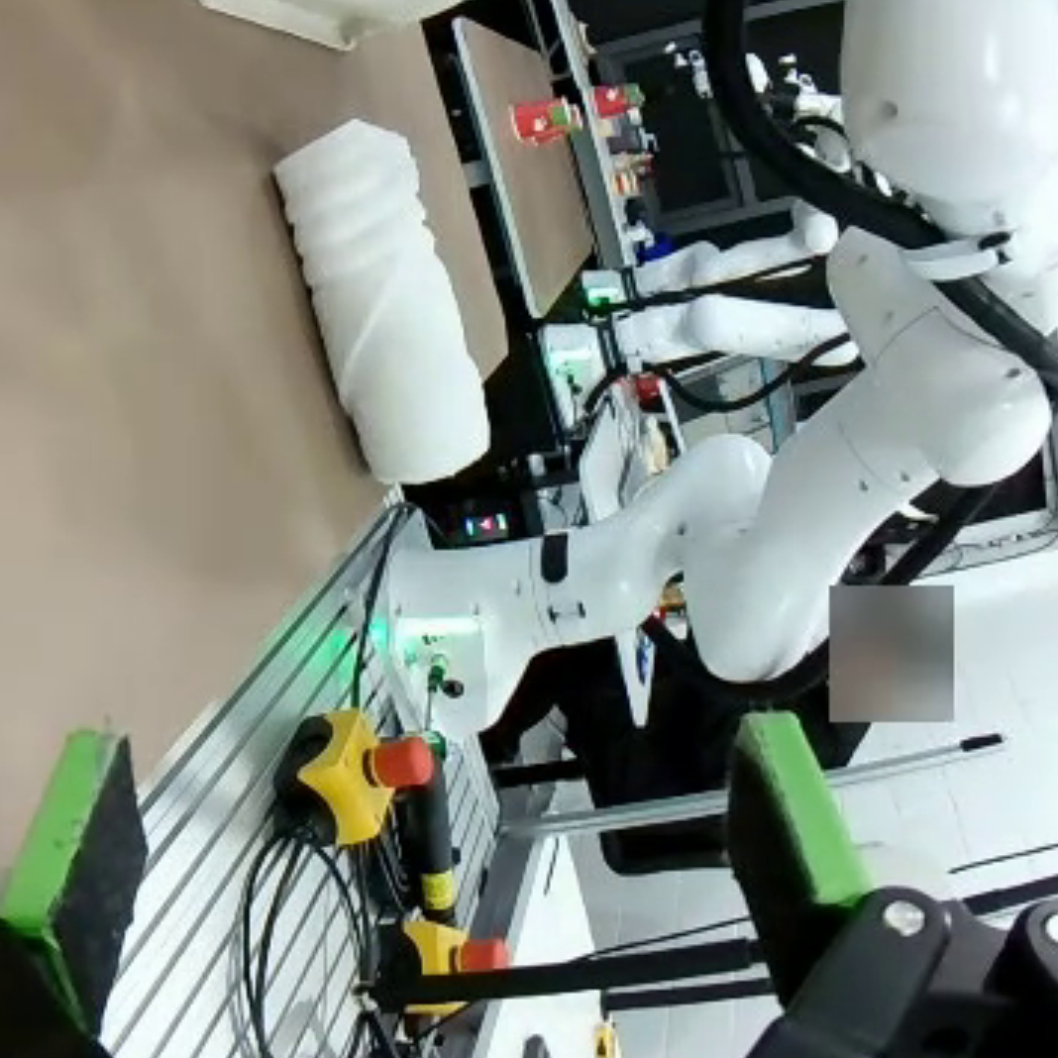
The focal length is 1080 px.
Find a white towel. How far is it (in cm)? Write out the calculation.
Position in the image: (387, 301)
Endpoints: (327, 134), (443, 478)
Size in pixels = sqrt((443 - 327)^2 + (478 - 134)^2) = 363 px
Real size ≈ 20.9 cm
Distance = focal length * real size / size in pixels = 1080 * 20.9 / 363 = 62.2 cm
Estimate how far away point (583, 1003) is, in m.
1.203
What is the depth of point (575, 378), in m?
2.180
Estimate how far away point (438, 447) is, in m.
0.625
